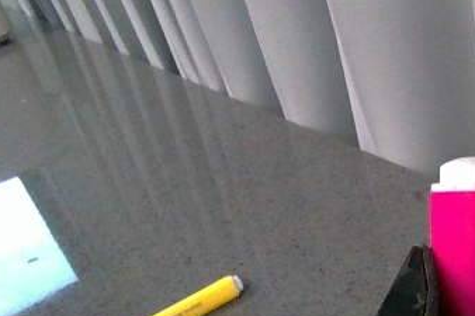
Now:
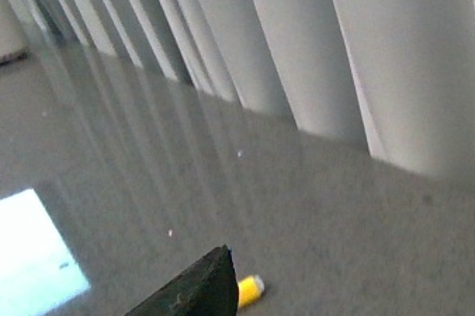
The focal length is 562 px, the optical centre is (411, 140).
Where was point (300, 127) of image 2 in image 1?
[287, 117]
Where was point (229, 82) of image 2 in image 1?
[216, 71]
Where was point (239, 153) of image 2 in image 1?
[224, 144]
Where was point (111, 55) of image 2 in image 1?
[97, 42]
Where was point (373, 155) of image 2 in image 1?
[362, 147]
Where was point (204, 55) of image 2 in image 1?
[190, 42]
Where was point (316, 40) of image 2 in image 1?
[305, 26]
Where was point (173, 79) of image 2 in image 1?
[159, 67]
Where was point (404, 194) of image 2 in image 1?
[394, 190]
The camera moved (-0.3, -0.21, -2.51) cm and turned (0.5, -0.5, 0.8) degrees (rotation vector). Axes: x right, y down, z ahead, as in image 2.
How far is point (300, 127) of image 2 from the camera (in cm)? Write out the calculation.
Same point in image 1: (287, 117)
Lens distortion: small
With the camera's turn undone = (287, 117) rotated by (-0.5, 0.5, -0.8) degrees = (292, 124)
Shift in x = 292 - 300 = -8 px, too small to triangulate
Estimated depth ≈ 66.4 cm
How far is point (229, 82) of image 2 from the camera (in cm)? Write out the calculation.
Same point in image 1: (216, 71)
Lens distortion: small
With the camera's turn undone = (216, 71) rotated by (-0.5, 0.5, -0.8) degrees = (221, 79)
Shift in x = 221 - 229 = -8 px, too small to triangulate
Estimated depth ≈ 78.5 cm
